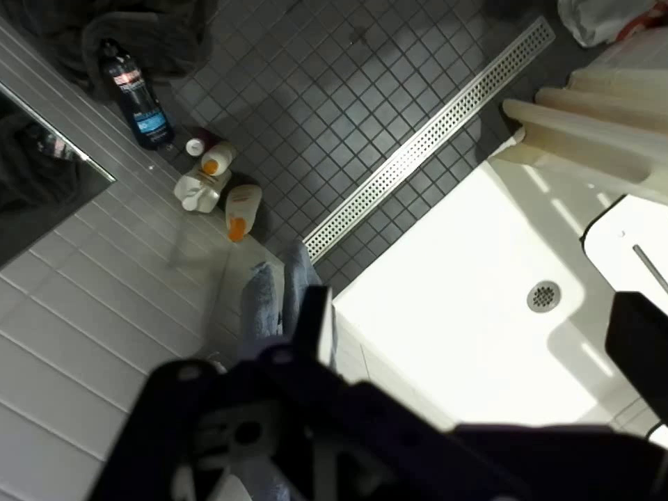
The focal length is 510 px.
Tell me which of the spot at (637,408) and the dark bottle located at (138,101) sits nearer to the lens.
the dark bottle located at (138,101)
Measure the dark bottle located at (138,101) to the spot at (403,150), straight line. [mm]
approximately 610 mm
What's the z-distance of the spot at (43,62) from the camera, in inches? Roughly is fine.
approximately 40 in
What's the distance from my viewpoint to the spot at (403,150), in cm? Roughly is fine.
approximately 128 cm
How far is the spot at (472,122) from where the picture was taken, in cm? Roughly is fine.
approximately 127 cm
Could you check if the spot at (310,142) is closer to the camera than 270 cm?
yes
